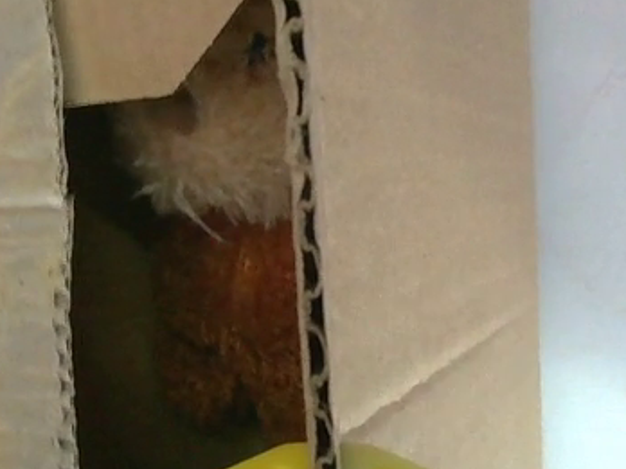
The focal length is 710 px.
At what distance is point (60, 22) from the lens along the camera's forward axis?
0.151 metres

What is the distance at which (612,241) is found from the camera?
10.69 inches

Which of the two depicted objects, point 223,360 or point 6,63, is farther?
point 223,360

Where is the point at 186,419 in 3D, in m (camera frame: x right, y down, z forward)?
(-0.041, 0.060, 0.228)

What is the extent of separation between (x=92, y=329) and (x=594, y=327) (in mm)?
187

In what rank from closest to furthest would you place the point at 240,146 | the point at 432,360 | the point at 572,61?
the point at 432,360
the point at 240,146
the point at 572,61

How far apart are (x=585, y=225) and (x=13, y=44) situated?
21.4cm

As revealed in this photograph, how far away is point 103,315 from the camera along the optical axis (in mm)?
214

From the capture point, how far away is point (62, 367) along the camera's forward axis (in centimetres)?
15.7

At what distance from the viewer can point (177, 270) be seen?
22.3 centimetres

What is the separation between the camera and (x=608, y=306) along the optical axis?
0.273 metres

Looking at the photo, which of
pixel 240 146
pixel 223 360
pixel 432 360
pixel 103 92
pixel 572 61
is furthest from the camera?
pixel 572 61

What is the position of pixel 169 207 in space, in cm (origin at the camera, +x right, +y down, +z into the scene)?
(-4.3, -0.8, 21.4)

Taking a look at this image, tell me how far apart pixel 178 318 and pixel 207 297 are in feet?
0.041

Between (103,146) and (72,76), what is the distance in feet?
0.186

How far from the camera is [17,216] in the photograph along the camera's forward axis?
0.518ft

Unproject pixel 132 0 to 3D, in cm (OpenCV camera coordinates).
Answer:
(-3.7, -4.8, 14.4)

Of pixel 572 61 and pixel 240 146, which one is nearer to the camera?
pixel 240 146

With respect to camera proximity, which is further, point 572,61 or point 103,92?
point 572,61

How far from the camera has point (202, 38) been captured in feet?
0.456

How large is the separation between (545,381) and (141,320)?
0.532 ft

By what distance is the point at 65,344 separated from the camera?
0.157 metres

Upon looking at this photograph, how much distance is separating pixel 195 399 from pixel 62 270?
0.086 metres
